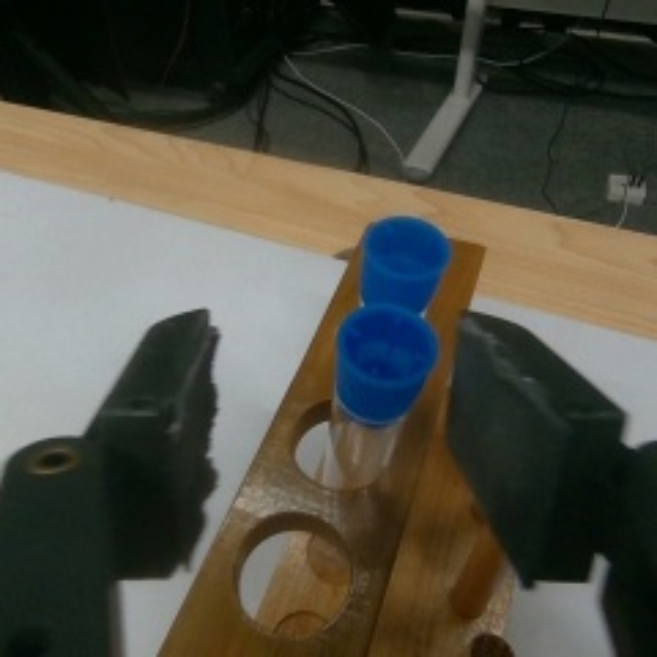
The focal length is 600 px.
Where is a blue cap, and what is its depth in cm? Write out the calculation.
Position in the image: (387, 343)
Edge pixels: (387, 305), (387, 422)
Size in pixels = 422 - 305 = 117 px
Actual size ≈ 2.0 cm
Distance from the camera = focal length · actual size / size in pixels = 600 · 2.0 / 117 = 10.3 cm
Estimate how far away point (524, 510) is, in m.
0.08
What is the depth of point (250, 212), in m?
0.36
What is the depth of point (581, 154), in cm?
139.1
